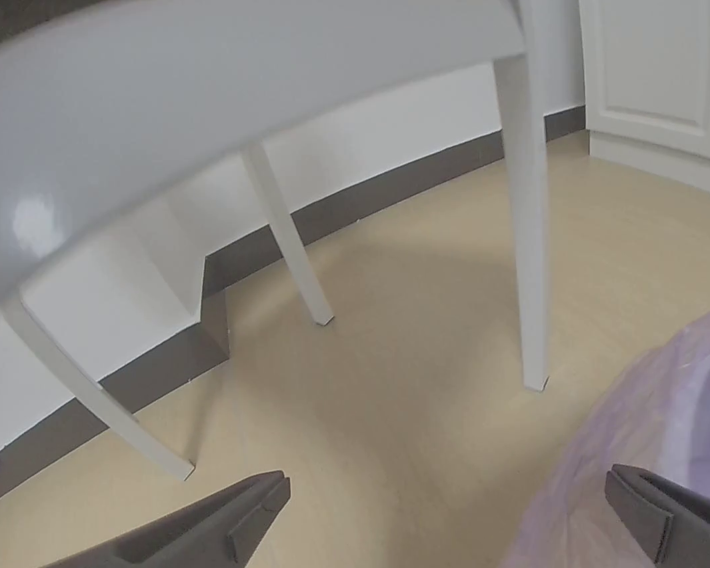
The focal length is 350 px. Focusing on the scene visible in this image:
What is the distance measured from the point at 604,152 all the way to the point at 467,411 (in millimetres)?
880

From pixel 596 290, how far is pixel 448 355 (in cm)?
25.8

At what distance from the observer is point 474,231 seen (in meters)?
0.693

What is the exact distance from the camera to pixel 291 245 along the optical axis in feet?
1.729

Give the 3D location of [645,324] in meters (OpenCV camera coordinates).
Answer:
(0.392, 0.052, 0.360)

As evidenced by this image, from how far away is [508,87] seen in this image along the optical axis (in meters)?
0.199

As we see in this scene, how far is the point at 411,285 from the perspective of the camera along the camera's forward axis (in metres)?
0.615

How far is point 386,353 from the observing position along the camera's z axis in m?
0.502

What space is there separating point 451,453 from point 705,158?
2.777ft

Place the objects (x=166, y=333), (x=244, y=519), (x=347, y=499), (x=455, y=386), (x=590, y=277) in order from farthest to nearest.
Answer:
(x=166, y=333) > (x=590, y=277) > (x=455, y=386) > (x=347, y=499) > (x=244, y=519)

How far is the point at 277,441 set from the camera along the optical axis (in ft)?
1.448

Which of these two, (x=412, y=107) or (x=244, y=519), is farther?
(x=412, y=107)

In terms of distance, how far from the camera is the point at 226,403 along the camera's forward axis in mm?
537

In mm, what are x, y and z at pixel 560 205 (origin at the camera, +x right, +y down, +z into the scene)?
(449, -184, 671)

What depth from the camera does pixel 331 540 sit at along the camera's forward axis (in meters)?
0.312

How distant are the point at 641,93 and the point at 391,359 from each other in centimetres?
84.9

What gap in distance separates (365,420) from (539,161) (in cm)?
35.3

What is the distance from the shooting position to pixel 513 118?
20.9 cm

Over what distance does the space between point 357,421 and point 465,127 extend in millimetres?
844

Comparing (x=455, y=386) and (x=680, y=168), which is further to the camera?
(x=680, y=168)

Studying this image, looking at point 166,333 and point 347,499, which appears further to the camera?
point 166,333

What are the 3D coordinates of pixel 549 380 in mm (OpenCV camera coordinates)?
(232, 118, 363)

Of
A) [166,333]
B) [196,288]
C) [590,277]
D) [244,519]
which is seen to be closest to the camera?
[244,519]
